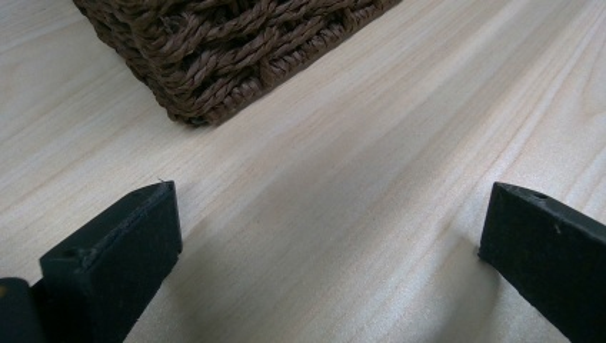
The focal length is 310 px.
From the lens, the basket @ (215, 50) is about 3.8 inches away.
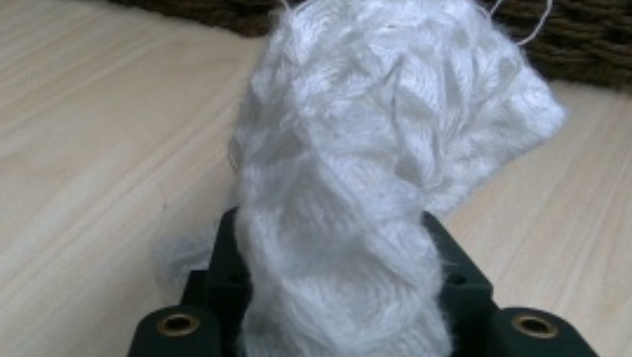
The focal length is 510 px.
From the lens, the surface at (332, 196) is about 2.8 inches away.
